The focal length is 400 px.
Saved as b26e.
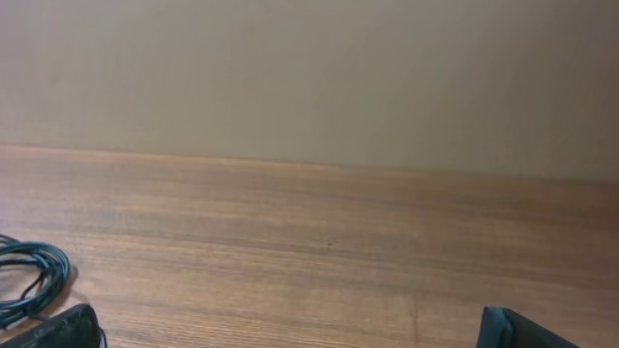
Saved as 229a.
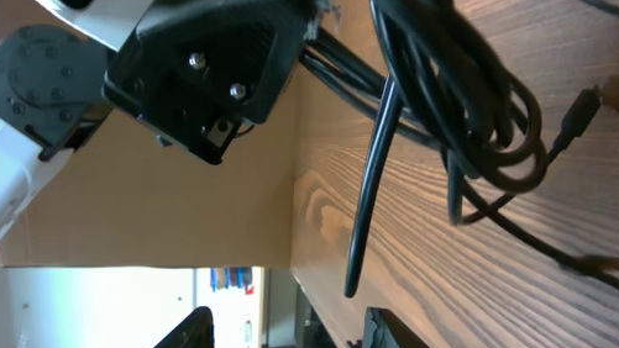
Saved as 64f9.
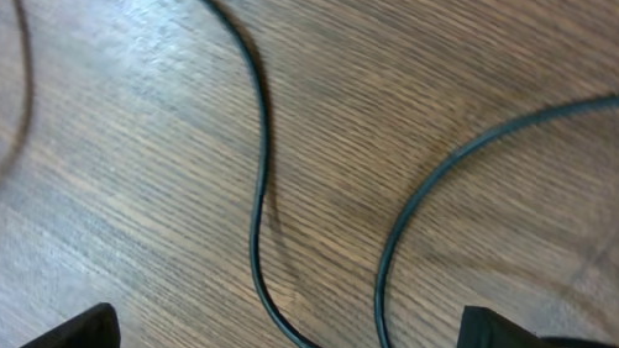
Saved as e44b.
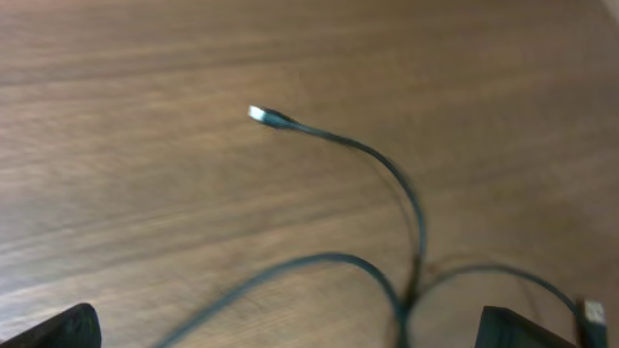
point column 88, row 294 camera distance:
20.8 centimeters
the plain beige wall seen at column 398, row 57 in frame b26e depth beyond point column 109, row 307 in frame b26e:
21.4 centimeters
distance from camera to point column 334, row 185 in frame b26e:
56.3 centimeters
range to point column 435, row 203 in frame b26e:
52.6 centimeters
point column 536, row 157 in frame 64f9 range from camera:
12.9 centimeters
